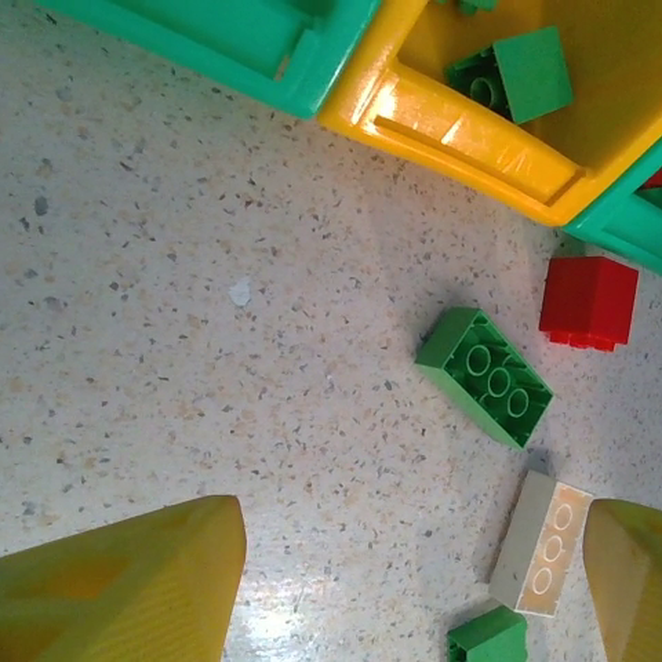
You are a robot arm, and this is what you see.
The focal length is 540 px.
[request] For someone standing across from the camera and looking straight back at it, is the green brick located at (486, 375) to the left or right of the red brick located at (590, 302)?
[A] right
[B] left
[reply] A
[request] Scanning the image right to left, which of the red brick located at (590, 302) or the green brick located at (486, 375) would the arm reach last?
[A] the green brick
[B] the red brick
[reply] A
[request] If the cream brick located at (541, 541) were pushed directly toward the centre of the photo, which way would it move in the image, left or right?
[A] left
[B] right
[reply] A
